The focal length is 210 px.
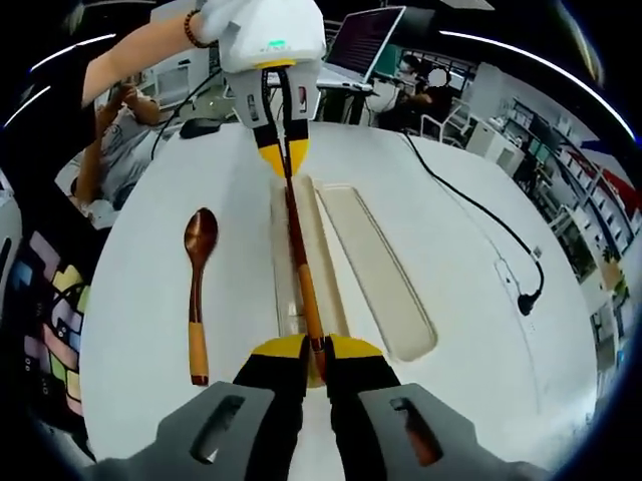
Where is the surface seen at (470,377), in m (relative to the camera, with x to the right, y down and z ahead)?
(0.159, 0.144, 0.142)

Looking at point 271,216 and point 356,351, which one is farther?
point 271,216

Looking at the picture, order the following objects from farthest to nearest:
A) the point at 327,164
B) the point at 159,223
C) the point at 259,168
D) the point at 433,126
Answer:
1. the point at 433,126
2. the point at 327,164
3. the point at 259,168
4. the point at 159,223

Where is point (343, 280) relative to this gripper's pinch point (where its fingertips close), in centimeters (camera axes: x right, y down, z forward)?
(1.2, -1.7, 7.4)

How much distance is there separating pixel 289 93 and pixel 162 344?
25.1 centimetres

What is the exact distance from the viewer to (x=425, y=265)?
228 millimetres

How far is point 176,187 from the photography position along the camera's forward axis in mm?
254

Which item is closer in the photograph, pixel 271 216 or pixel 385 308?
pixel 385 308

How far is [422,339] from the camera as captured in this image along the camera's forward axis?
0.555ft

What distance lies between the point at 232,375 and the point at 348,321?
0.360ft

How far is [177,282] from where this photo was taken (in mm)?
171

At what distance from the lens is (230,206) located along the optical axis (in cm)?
24.2

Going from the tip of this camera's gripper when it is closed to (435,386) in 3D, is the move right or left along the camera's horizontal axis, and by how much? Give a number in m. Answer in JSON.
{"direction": "right", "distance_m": 0.097}

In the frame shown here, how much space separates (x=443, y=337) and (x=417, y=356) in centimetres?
4.0

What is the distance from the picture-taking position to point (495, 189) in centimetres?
43.7

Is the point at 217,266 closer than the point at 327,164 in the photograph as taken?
Yes

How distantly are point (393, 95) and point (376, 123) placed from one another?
12.83 inches

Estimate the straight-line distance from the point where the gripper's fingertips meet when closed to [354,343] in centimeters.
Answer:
3.3

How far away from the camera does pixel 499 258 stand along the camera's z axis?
10.23 inches

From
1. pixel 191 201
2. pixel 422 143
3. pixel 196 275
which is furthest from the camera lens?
pixel 422 143

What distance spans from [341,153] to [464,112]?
331.8 centimetres

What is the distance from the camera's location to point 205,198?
0.246 meters

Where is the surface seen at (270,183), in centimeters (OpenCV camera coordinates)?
(-6.7, -7.8, 28.0)

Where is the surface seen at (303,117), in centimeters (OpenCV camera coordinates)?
(-1.5, -11.6, 17.6)

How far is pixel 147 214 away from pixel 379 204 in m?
0.323

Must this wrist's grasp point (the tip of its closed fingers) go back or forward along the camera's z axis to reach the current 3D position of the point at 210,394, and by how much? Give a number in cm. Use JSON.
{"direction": "back", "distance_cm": 7.8}

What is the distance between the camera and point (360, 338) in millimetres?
167
